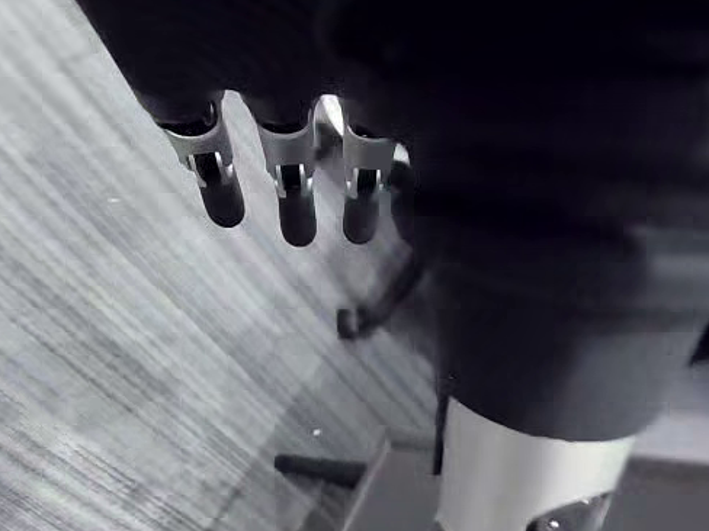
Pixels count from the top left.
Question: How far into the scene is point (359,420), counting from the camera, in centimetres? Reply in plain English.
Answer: Approximately 83.2 cm.

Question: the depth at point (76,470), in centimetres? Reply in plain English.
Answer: 54.6 cm or so.

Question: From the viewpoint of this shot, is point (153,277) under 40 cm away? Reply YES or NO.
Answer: NO.

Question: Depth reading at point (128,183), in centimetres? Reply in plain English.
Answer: Point (128,183) sits about 65.0 cm away.

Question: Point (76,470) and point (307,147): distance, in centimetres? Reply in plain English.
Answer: It comes to 59.3 cm.

